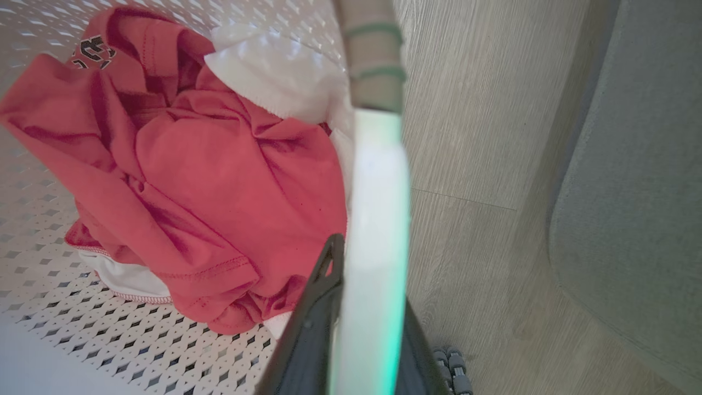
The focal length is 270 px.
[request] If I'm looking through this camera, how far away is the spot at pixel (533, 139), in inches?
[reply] 14.6 inches
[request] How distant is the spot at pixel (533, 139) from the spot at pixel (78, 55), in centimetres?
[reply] 47.2 centimetres
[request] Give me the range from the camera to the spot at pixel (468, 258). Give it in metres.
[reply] 0.398 metres
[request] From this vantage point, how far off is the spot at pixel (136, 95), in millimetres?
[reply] 174 millimetres
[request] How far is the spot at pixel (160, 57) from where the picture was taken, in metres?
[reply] 0.167 metres
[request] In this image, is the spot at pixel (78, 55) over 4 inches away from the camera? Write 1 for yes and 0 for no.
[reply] 1
